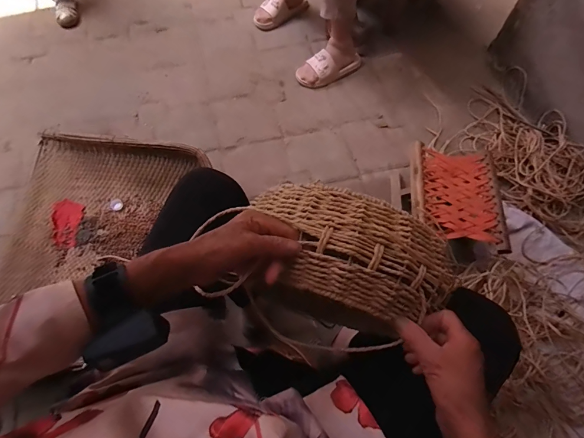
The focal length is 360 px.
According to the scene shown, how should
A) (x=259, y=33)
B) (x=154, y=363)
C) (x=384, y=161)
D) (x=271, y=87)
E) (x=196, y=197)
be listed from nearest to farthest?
(x=154, y=363) → (x=196, y=197) → (x=384, y=161) → (x=271, y=87) → (x=259, y=33)

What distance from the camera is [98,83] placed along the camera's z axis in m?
1.263

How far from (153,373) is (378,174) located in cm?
89.3

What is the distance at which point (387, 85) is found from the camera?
1.325 m

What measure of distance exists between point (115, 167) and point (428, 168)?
2.885ft

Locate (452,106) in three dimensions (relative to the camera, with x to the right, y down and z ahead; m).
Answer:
(0.575, -0.402, 1.271)

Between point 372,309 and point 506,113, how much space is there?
4.042 feet

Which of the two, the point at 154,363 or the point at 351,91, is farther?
the point at 351,91

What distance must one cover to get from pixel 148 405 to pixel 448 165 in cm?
87.7

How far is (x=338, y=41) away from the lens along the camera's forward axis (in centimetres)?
120.5

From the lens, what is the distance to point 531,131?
1196mm

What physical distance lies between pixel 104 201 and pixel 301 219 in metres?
0.859

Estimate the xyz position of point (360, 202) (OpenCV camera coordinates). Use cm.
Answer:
(7.9, -1.9, 41.0)

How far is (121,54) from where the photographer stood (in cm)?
133.3

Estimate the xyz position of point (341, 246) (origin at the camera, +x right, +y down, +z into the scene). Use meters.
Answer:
(0.054, 0.029, 0.382)

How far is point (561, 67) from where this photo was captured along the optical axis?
43.68 inches

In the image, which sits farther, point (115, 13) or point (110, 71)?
point (115, 13)

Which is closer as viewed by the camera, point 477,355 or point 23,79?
point 477,355

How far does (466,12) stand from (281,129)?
3.390ft

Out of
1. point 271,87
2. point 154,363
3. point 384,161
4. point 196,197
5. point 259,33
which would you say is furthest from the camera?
point 259,33

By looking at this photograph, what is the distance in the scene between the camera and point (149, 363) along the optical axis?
395 millimetres

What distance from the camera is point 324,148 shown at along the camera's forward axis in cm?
117.5

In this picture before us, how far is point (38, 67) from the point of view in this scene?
4.258 ft
